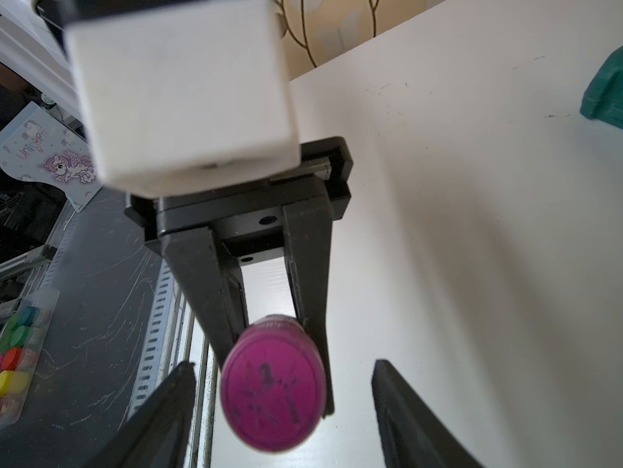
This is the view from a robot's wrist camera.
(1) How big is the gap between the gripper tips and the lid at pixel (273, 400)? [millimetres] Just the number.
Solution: 14
